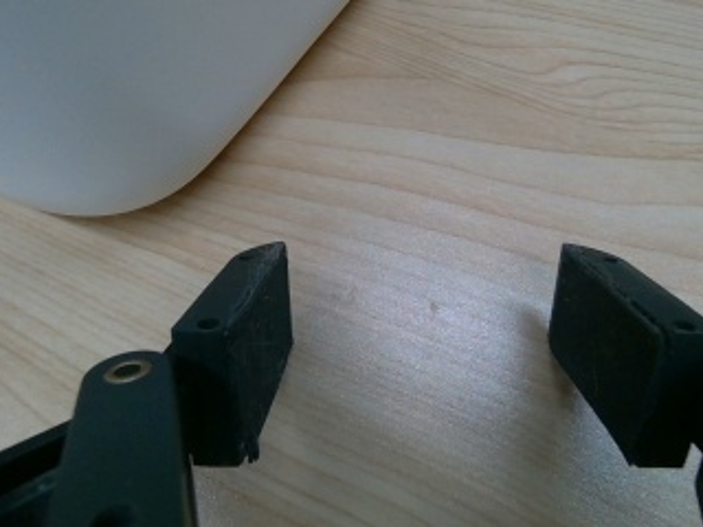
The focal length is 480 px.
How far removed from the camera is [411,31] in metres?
0.158

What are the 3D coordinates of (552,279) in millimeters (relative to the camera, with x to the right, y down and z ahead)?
(48, 4, 111)

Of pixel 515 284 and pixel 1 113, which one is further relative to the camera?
pixel 515 284

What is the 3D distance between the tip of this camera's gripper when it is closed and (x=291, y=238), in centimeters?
3.5

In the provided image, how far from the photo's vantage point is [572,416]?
0.315 ft

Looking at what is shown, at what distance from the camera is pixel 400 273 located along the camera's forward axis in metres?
0.115

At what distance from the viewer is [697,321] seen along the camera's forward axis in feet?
0.204

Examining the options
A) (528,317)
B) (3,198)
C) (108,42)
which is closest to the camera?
(108,42)

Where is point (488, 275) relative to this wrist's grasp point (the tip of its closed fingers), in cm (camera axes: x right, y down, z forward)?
(1.7, -0.4, 0.1)

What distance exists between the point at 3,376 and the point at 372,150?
102mm

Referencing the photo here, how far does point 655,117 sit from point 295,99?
0.107m

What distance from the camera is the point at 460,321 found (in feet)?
0.353

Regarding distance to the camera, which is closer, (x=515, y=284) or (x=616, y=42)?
(x=515, y=284)

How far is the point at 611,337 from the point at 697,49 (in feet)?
0.439

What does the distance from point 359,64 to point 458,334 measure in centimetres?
9.3

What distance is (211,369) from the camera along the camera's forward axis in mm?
66

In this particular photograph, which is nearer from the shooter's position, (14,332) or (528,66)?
(14,332)

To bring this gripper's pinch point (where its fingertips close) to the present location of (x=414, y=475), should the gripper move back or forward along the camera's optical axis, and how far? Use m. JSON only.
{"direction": "back", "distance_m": 0.019}

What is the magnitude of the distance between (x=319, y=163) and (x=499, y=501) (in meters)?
0.093

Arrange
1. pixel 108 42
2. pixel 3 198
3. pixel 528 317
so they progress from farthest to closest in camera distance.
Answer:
pixel 3 198 > pixel 528 317 > pixel 108 42

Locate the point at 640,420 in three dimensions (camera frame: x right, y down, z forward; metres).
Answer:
(0.041, 0.022, 0.065)

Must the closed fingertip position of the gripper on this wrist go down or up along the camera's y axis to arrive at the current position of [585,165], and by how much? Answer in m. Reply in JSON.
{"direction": "up", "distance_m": 0.033}

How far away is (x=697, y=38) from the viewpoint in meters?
0.151

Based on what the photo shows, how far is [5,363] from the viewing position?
109 mm

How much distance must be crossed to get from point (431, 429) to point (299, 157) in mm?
80

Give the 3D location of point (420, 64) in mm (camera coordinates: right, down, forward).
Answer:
(22, -63, 150)

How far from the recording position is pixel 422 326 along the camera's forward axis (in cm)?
10.8
